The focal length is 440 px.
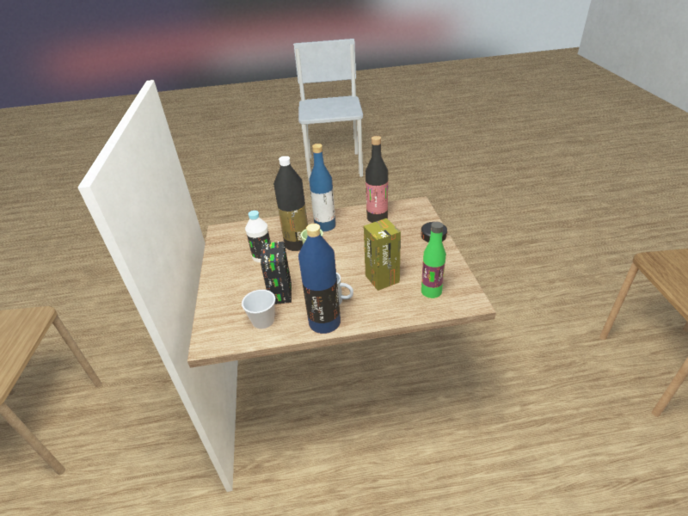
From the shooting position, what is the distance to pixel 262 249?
122.3 cm

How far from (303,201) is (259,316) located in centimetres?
40.7

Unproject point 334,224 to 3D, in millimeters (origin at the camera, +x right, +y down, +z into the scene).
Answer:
(-35, -116, 1548)

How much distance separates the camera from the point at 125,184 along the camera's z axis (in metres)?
0.968

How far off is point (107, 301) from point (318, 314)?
5.641 ft

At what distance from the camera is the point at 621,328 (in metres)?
2.011

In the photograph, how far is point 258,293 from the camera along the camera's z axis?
1214 mm

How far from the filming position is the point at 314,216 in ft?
5.005

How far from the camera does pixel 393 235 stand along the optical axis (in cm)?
119.4

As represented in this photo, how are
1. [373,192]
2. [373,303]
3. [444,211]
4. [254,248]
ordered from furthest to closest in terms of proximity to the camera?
1. [444,211]
2. [373,192]
3. [254,248]
4. [373,303]

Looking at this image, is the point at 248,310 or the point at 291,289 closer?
the point at 248,310

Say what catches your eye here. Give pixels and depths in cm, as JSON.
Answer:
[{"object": "cup", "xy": [260, 304], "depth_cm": 123.0}, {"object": "bottle", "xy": [377, 184], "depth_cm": 146.7}, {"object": "box", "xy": [276, 271], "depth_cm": 119.7}]

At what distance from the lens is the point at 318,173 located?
55.86 inches

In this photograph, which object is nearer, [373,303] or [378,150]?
[373,303]

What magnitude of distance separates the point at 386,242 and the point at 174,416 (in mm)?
1207

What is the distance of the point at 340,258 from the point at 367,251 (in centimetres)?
17.6

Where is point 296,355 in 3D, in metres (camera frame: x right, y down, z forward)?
(-0.215, 0.440, 2.000)

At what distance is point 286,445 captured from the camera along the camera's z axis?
1.665m
